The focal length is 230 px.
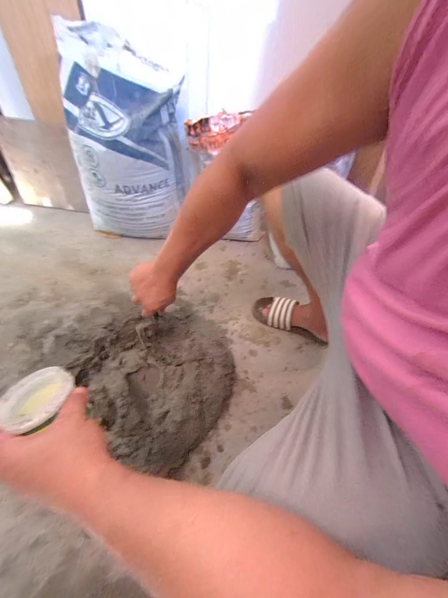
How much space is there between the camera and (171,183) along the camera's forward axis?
0.798 m

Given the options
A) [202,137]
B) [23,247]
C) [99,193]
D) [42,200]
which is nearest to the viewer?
[202,137]

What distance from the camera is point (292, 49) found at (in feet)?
2.278

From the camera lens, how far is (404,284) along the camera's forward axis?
20.3cm

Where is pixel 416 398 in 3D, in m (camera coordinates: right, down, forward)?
(0.153, 0.079, 0.181)

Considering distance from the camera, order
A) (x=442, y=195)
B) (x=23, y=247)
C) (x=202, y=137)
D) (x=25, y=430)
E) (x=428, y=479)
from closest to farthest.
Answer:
(x=442, y=195) → (x=428, y=479) → (x=25, y=430) → (x=202, y=137) → (x=23, y=247)

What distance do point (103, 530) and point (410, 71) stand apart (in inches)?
15.94

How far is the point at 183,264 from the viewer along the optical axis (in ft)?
1.462

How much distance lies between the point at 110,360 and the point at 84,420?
390 millimetres

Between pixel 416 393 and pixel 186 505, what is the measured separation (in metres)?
0.209

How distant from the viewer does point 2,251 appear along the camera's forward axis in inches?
32.62

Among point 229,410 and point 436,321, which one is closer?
point 436,321

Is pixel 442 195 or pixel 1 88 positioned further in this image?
pixel 1 88

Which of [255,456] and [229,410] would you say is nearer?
[255,456]

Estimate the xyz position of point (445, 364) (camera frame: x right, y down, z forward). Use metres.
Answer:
(0.152, 0.045, 0.157)

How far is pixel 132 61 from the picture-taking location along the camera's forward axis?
612 mm

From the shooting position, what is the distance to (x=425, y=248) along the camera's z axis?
0.180 meters

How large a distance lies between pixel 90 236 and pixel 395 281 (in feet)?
3.329

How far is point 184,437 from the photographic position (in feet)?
1.620

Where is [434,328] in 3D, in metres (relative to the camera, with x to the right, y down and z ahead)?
(0.158, 0.022, 0.171)

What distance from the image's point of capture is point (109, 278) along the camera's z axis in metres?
0.789

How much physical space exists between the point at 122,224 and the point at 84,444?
0.788 metres

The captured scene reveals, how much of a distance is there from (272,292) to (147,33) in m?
0.837
